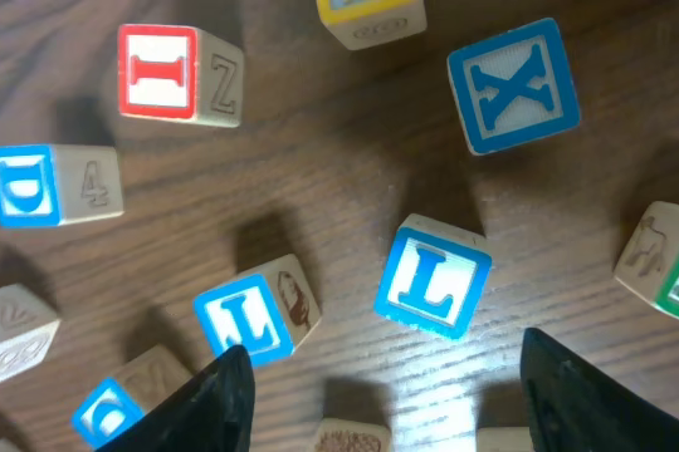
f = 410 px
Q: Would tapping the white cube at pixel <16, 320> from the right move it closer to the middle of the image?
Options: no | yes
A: no
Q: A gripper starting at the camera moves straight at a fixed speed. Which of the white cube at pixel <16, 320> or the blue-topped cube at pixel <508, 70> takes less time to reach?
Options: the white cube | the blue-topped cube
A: the blue-topped cube
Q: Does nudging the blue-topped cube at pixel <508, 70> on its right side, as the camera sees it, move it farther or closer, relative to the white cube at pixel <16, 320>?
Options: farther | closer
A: closer
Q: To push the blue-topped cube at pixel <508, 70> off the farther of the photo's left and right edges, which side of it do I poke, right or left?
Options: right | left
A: right
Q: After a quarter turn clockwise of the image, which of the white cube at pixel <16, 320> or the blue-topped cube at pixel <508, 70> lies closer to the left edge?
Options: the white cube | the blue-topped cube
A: the white cube
